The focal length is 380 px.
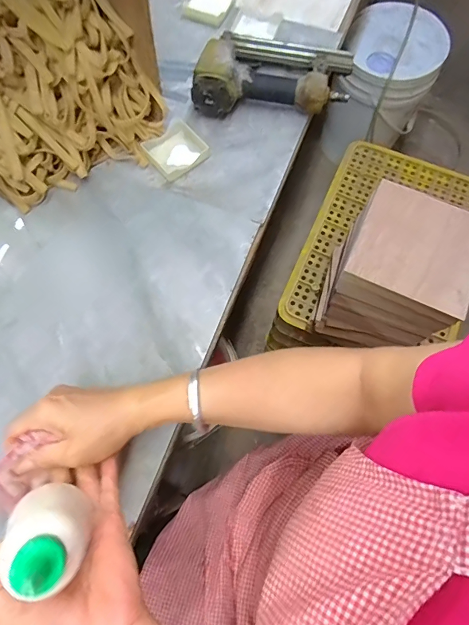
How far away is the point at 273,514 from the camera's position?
1.478 feet

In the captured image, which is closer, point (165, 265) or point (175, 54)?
point (165, 265)

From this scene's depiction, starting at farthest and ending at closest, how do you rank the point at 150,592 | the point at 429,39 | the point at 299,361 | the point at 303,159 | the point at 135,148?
1. the point at 303,159
2. the point at 429,39
3. the point at 135,148
4. the point at 150,592
5. the point at 299,361

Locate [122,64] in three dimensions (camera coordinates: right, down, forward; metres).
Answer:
(-0.148, -0.330, 0.502)

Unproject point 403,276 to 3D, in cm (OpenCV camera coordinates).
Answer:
(24.7, -5.3, 55.3)

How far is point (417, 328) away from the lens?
2.122ft

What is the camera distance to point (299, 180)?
1273 millimetres

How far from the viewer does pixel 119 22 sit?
0.477m

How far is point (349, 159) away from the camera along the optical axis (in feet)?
3.327

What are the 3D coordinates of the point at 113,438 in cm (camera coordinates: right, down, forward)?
(-10.7, 11.1, 33.4)

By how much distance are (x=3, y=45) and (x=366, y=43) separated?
99.2 cm

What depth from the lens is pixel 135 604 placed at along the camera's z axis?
271mm

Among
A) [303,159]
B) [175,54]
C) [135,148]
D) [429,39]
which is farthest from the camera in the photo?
[303,159]

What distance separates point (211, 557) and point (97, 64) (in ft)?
2.037

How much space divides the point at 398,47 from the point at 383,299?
0.856m

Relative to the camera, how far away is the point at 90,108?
1.651ft

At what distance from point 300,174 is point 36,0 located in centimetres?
96.6

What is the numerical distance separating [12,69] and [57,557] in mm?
528

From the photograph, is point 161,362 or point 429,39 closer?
point 161,362

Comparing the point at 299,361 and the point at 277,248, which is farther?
the point at 277,248

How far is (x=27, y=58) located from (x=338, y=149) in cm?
105.6

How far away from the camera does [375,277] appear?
0.546m

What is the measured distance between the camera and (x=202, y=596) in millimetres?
440
